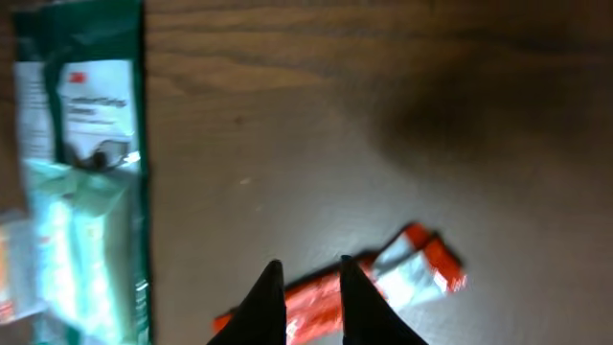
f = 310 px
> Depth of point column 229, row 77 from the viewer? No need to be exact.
Maybe 18 cm.
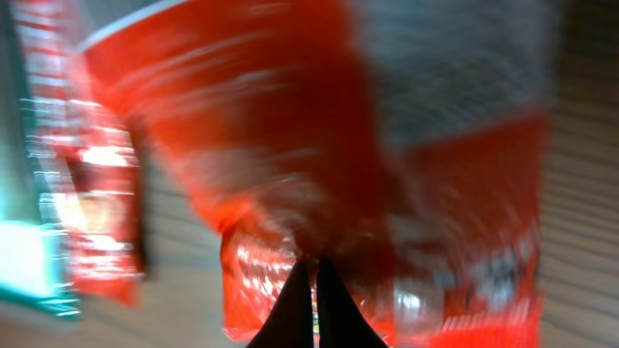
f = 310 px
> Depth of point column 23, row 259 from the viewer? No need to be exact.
Maybe 13 cm.
